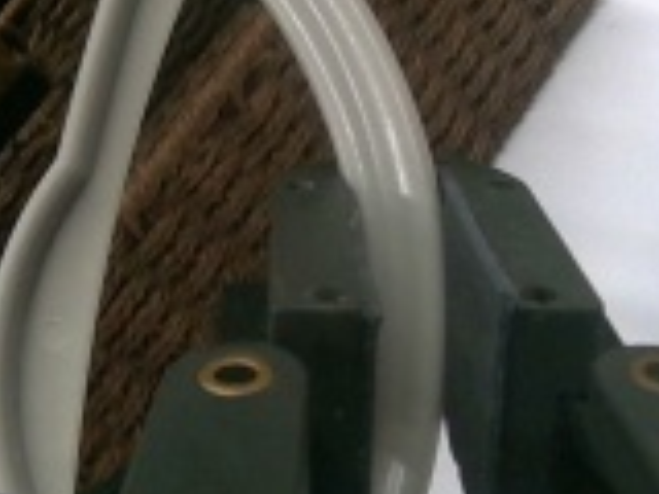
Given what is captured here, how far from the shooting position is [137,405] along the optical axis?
0.30 m

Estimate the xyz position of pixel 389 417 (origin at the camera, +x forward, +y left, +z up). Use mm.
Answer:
(93, -6, -17)

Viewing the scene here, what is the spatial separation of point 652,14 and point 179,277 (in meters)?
0.22

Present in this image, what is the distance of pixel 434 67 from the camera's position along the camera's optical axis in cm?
33.4

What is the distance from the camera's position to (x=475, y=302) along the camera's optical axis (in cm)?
8.5

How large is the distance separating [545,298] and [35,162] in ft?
1.57

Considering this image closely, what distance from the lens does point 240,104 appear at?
288mm

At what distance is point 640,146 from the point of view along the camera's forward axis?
0.33 meters

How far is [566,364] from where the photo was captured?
0.254 ft

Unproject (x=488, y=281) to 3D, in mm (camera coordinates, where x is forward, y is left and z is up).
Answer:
(82, -14, -3)

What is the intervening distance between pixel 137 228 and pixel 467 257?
0.20 metres

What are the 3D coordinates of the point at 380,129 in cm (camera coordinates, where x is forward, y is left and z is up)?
(9.4, -0.5, 1.2)

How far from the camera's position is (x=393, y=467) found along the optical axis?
92mm

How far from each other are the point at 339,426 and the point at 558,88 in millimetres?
318

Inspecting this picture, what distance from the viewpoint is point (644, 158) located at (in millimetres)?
327

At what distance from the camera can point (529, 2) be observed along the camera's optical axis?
35.6 centimetres
